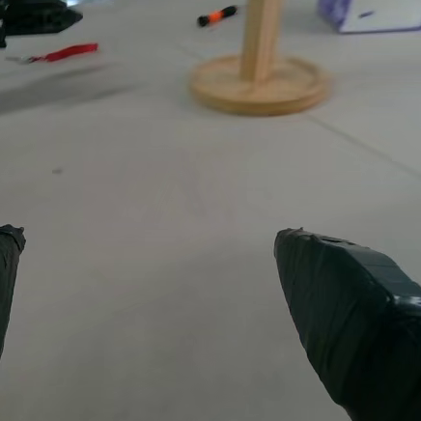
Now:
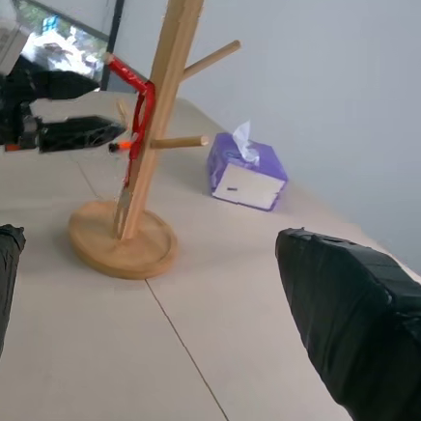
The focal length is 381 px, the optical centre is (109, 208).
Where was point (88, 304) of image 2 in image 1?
[243, 144]
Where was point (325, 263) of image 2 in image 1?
on the gripper
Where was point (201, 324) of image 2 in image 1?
[394, 136]
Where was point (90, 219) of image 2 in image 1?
[211, 73]
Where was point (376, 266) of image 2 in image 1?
on the gripper
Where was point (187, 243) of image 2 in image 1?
[334, 74]
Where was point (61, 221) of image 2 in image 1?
[177, 88]
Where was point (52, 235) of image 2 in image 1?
[173, 99]
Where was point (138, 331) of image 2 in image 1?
[317, 155]
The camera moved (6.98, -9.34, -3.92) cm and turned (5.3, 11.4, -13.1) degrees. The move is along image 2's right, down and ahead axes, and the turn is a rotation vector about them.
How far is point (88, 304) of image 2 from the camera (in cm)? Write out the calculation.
Match in image 1: (243, 144)
Lens distortion: small
With the camera's turn undone = (243, 144) rotated by (-5.3, -11.4, 13.1) degrees = (169, 204)
Disparity in y = 204 - 304 = -100 px
Pixels from centre = 204 - 208 = -4 px
Depth = (focal length × move down - pixels from centre × move ahead) / disparity = (381 × (-9.34) - (-4) × (-3.92)) / (-100) = (-3558.54 - 15.68) / (-100) = -3574.22 / (-100) = 35.7 cm
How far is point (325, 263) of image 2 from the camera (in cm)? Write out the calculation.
Match in image 1: it moves with the camera, so can't triangulate
Estimated depth ≈ 7.9 cm
